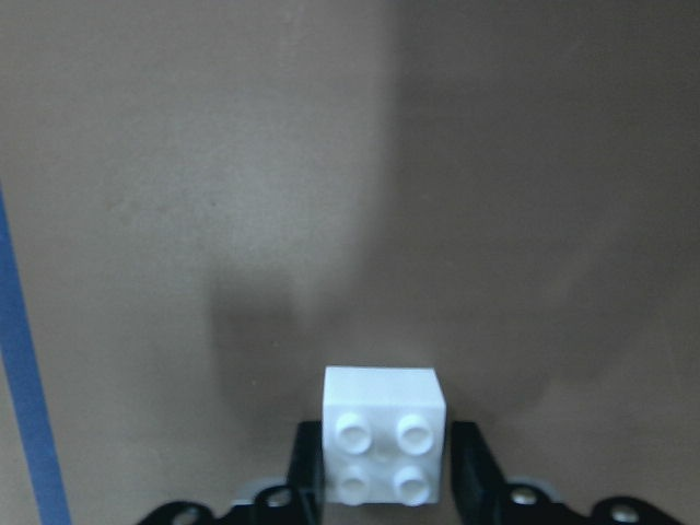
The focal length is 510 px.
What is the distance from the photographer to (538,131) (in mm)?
134

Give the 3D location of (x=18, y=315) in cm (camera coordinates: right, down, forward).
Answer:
(-9.8, 1.5, 14.9)

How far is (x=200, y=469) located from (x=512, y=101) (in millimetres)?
146

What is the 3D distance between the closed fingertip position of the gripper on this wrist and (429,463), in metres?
0.023

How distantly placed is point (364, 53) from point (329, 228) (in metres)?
0.046

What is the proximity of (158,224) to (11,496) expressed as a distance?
110 mm

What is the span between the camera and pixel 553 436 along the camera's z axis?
0.162 m

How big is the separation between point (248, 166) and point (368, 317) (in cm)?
5.5

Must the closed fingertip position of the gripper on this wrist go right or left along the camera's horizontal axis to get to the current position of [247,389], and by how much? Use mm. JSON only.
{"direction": "left", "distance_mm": 45}

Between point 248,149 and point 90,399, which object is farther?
point 90,399

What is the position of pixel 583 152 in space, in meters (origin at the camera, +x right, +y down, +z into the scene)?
(0.062, -0.030, 0.136)

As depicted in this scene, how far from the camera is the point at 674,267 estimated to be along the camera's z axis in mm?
145

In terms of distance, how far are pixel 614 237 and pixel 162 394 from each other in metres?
0.141

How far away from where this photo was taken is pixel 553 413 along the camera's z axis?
15.9 cm

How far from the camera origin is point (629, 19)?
0.413ft

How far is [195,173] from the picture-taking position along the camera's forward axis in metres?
0.137

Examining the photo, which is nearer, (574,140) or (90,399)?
(574,140)

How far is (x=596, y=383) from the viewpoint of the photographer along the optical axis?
0.512ft

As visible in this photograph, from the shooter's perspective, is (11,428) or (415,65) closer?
(415,65)

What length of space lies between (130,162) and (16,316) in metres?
0.059

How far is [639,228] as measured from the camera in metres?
0.142

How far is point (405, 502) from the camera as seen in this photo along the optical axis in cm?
14.0

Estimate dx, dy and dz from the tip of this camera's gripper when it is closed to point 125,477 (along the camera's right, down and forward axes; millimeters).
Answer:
(-87, 12, 5)

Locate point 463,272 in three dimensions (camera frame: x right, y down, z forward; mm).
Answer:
(32, 2, 145)

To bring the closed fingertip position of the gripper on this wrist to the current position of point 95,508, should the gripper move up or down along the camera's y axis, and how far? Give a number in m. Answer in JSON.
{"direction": "down", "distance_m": 0.024}
